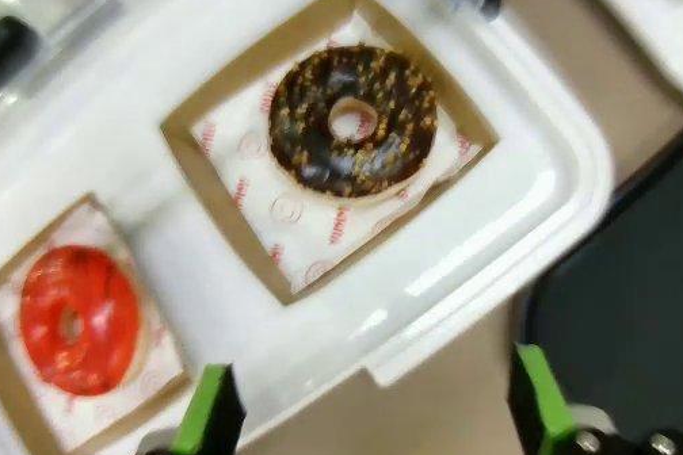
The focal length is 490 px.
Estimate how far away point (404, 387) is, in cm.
26.8
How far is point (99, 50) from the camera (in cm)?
31.5
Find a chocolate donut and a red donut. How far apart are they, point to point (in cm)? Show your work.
Chocolate donut: pixel (374, 81), depth ≈ 25.6 cm
Red donut: pixel (79, 299), depth ≈ 25.0 cm
Difference across the image ≈ 20.4 cm
Depth difference = 25.6 - 25.0 = 0.6 cm
Total distance = sqrt(difference across the image^2 + depth difference^2) = sqrt(20.4^2 + 0.6^2) = 20.4 cm
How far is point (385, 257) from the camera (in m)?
0.274
